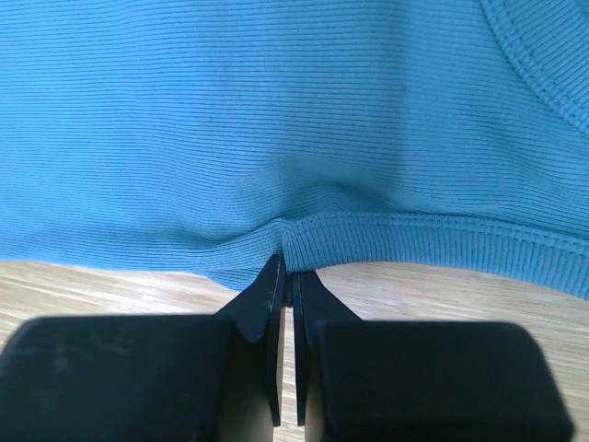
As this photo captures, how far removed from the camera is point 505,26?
0.347 feet

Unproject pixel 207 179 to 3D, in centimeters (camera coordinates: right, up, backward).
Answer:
(-3.8, 1.8, -15.4)

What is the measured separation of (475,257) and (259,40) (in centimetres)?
11.0

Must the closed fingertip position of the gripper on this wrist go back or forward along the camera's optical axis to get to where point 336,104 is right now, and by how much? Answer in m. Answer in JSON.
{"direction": "back", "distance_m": 0.022}

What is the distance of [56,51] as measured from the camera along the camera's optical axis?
150 millimetres

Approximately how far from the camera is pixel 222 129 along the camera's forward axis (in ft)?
0.467

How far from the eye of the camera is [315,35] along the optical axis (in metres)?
0.119

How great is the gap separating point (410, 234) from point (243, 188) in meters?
0.070

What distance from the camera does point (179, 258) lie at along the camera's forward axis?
0.569ft

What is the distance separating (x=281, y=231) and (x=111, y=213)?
0.093 m

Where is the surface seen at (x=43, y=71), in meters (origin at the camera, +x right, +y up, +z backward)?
(-0.111, 0.065, -0.156)

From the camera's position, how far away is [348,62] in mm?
120

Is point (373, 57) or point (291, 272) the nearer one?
point (373, 57)

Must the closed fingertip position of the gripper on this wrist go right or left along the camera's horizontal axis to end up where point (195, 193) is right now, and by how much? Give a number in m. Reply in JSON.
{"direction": "left", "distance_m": 0.042}

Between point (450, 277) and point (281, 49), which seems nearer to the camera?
point (281, 49)

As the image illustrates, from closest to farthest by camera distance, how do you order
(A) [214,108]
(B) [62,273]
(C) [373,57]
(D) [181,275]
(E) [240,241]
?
1. (C) [373,57]
2. (A) [214,108]
3. (E) [240,241]
4. (D) [181,275]
5. (B) [62,273]

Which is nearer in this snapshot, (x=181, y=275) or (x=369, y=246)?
(x=369, y=246)

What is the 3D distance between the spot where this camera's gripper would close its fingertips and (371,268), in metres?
0.035

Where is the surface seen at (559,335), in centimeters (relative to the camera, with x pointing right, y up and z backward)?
(10.5, -4.6, -14.2)

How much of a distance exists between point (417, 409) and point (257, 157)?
0.122 m

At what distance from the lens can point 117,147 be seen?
163 millimetres

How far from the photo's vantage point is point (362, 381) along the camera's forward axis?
33mm

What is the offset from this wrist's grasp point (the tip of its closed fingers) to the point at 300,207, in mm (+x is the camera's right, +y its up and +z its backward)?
(5, 23, -2)

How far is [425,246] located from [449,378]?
0.364 feet

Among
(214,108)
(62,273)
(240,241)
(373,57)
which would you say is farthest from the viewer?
(62,273)

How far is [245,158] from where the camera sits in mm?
144
